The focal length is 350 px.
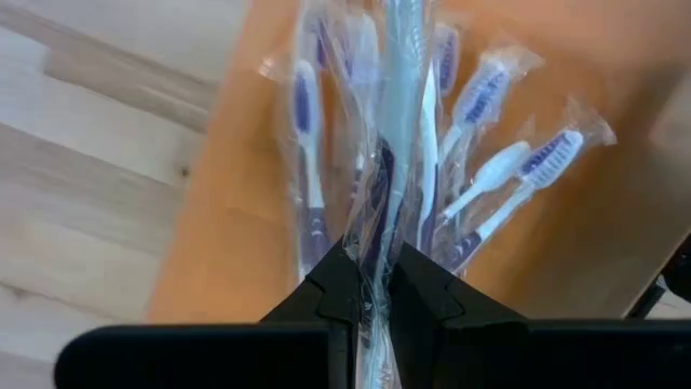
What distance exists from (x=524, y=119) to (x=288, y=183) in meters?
0.130

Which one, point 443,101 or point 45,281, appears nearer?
point 443,101

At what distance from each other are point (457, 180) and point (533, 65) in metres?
0.073

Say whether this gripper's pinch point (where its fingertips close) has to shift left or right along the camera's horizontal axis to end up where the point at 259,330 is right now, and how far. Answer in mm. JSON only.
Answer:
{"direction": "left", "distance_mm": 19}

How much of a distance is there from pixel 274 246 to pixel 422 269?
134 millimetres

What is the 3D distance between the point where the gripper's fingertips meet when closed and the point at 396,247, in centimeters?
2.0

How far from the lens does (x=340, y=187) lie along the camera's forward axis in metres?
0.178

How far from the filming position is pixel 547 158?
162mm

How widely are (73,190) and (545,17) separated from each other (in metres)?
0.256

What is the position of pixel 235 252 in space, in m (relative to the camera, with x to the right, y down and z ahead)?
(-0.061, 0.034, 0.199)

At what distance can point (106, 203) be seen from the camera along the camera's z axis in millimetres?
185

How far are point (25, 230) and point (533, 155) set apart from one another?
0.264 m

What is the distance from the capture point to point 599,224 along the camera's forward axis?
0.605 ft

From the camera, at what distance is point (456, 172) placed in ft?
0.553

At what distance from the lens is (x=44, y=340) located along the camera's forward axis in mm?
208

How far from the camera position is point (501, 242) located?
20.9 centimetres

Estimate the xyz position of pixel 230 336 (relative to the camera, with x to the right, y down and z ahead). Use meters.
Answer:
(-0.011, 0.015, 0.035)

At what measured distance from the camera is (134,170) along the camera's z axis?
7.12 inches

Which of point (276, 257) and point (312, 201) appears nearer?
point (312, 201)

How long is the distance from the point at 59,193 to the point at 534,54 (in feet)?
0.836

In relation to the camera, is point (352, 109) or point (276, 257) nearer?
point (352, 109)

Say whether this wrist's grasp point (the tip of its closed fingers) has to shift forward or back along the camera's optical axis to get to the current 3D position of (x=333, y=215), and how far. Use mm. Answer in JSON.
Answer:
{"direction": "forward", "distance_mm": 70}

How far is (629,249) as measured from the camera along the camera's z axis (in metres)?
0.179

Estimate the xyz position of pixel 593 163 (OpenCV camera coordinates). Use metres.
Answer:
(0.141, -0.016, 0.197)

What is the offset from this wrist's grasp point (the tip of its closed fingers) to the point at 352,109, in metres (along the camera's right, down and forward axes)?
(-0.006, -0.057, 0.056)
